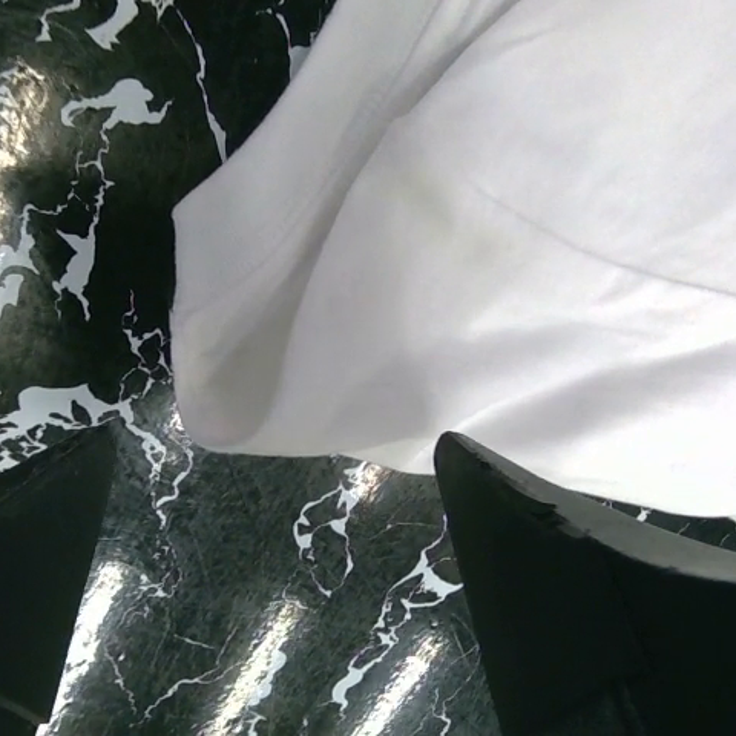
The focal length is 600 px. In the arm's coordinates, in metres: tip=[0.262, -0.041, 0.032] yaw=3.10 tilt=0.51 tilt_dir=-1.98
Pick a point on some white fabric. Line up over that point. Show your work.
White fabric: at (488, 229)
Where the gripper would land: (260, 417)
Gap right in the picture ~ 0.060 m
Gap up in the picture ~ 0.052 m
Picture right, in the arm's axes = (cos(yaw), sin(yaw)) = (cos(3.10), sin(3.10)) = (-0.999, 0.042)
Picture up, in the arm's axes = (-sin(yaw), cos(yaw)) = (-0.042, -0.999)
Move = gap right * picture right + gap up * picture up = 0.060 * (-0.999, 0.042) + 0.052 * (-0.042, -0.999) = (-0.062, -0.049) m
New position = tip + move = (0.262, -0.041) + (-0.062, -0.049) = (0.200, -0.090) m
Length of the move = sqrt((-0.062)**2 + (-0.049)**2) = 0.079 m
Lined up before moving (within 0.02 m)? 0.079 >= 0.02, so no
